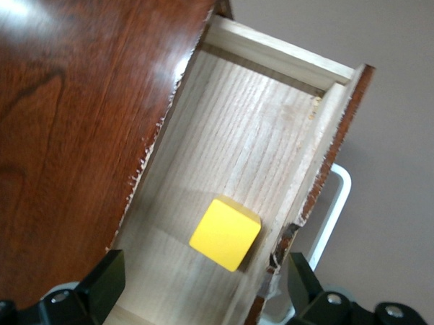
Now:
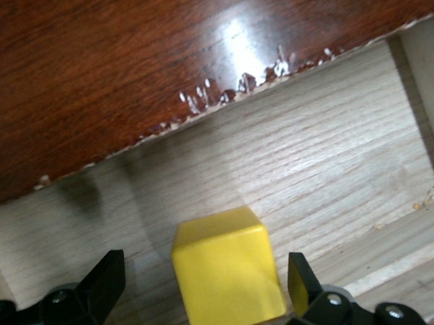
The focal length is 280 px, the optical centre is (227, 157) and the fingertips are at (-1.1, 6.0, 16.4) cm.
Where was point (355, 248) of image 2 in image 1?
[294, 168]
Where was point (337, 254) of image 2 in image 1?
[287, 179]
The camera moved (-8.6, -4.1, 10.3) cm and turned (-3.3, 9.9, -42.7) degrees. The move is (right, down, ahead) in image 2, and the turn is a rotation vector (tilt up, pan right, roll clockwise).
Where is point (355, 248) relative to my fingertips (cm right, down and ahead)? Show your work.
In image 1: (294, 168)
Lens distortion: small
Corrected for the turn = (294, 168) rotated by (3.3, -9.9, 42.7) degrees = (230, 178)
Disparity in x = 230 - 355 = -125 px
Pixels from centre = 230 - 227 = 3 px
Depth = (focal length · move right - pixels from centre · move ahead) / disparity = (280 · (-8.6) - 3 · 10.3) / (-125) = (-2408 - 30.9) / (-125) = -2438.9 / (-125) = 19.5 cm
Right of the camera = (x - centre x) · depth / focal length = (355 - 227) · 19.5 / 280 = 8.9 cm
Down from the camera = (y - centre y) · depth / focal length = (248 - 157) · 19.5 / 280 = 6.3 cm
From the fingertips = (right, down, depth) - fingertips = (8.9, 6.3, 19.5) - (-1.1, 6.0, 16.4) = (10.0, 0.3, 3.1) cm
Would the fingertips close on that exact spot? no
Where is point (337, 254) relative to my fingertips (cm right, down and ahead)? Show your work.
In image 1: (287, 179)
Lens distortion: small
Corrected for the turn = (287, 179) rotated by (3.3, -9.9, 42.7) degrees = (217, 181)
Disparity in x = 217 - 337 = -120 px
Pixels from centre = 217 - 227 = -10 px
Depth = (focal length · move right - pixels from centre · move ahead) / disparity = (280 · (-8.6) - (-10) · 10.3) / (-120) = (-2408 - (-103)) / (-120) = -2305 / (-120) = 19.2 cm
Right of the camera = (x - centre x) · depth / focal length = (337 - 227) · 19.2 / 280 = 7.5 cm
Down from the camera = (y - centre y) · depth / focal length = (254 - 157) · 19.2 / 280 = 6.7 cm
From the fingertips = (right, down, depth) - fingertips = (7.5, 6.7, 19.2) - (-1.1, 6.0, 16.4) = (8.6, 0.7, 2.8) cm
Would the fingertips close on that exact spot? no
